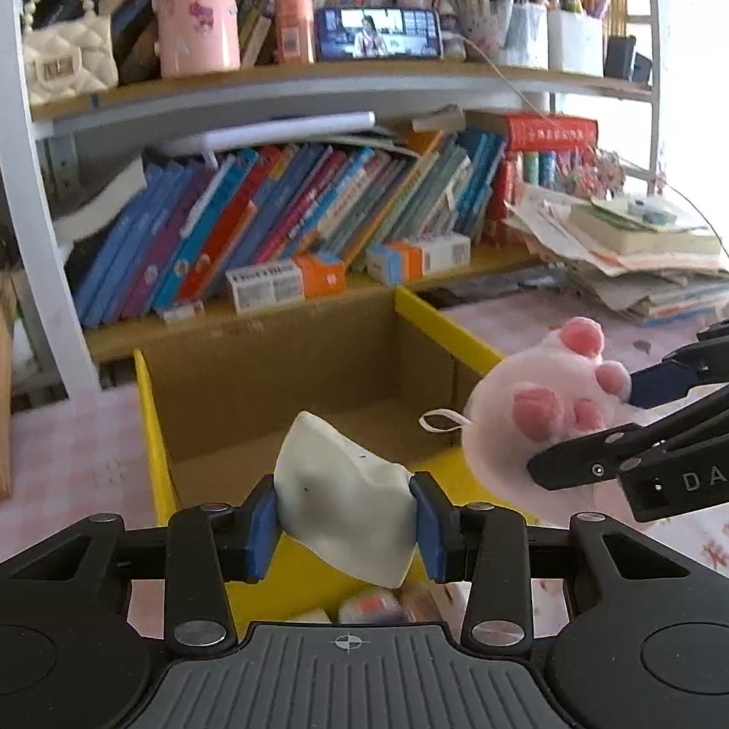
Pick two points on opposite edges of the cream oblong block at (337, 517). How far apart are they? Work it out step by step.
True size ≈ 3.2 cm
Endpoints: (316, 555), (375, 455)
Size in the image = √((375 - 316)² + (555 - 455)²) = 116 px
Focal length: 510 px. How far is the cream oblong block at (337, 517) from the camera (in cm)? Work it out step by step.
Depth = focal length × true size / size in the image = 510 × 3.2 / 116 = 14.1 cm
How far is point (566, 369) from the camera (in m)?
0.202
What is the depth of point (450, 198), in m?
0.714
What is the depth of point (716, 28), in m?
0.854
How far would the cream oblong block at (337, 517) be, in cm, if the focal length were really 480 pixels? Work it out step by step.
Depth = focal length × true size / size in the image = 480 × 3.2 / 116 = 13.2 cm
